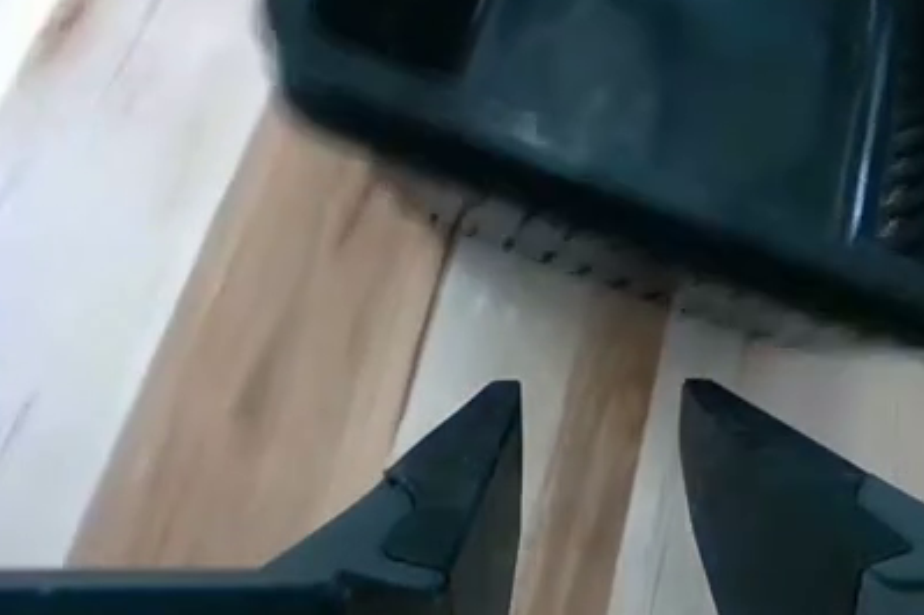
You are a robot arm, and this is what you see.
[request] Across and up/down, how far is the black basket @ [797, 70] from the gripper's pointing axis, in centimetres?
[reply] right by 5, up by 4
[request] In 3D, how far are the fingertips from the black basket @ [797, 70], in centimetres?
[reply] 10
